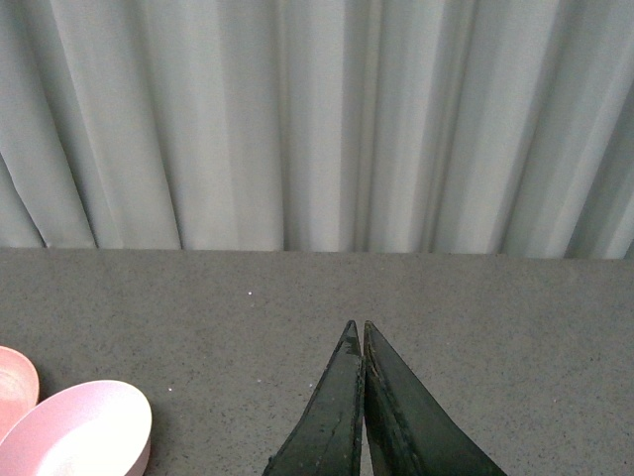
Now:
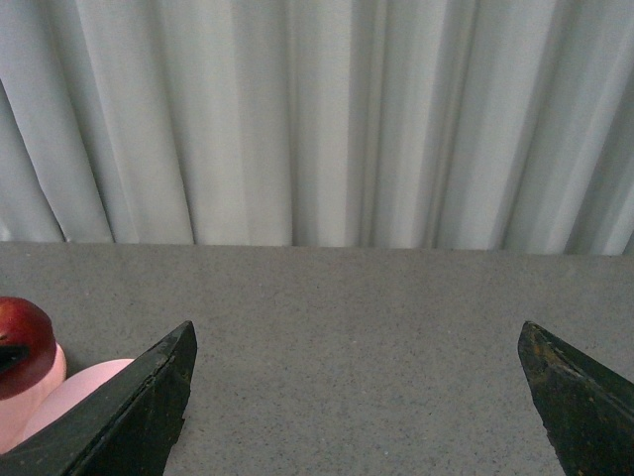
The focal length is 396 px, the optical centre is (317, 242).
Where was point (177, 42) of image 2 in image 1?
[160, 36]
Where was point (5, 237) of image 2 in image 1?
out of view
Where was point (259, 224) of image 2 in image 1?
[248, 228]
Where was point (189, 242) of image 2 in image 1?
[176, 247]
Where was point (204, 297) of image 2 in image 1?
[191, 308]
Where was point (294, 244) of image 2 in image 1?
[286, 249]
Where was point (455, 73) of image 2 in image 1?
[453, 71]
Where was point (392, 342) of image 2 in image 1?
hidden
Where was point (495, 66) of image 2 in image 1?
[496, 64]
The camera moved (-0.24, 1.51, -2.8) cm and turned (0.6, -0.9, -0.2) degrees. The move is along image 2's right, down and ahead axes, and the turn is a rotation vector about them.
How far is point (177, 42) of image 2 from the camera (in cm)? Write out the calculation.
Same point in image 1: (160, 36)
Lens distortion: small
Without the rotation = (160, 36) rotated by (-0.6, 0.9, 0.2) degrees = (169, 42)
Disparity in x = 169 − 177 = -8 px, too small to triangulate
Estimated depth ≈ 54.8 cm
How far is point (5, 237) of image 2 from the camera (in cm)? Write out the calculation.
Same point in image 1: out of view, so can't triangulate
Estimated depth ≈ 70.3 cm
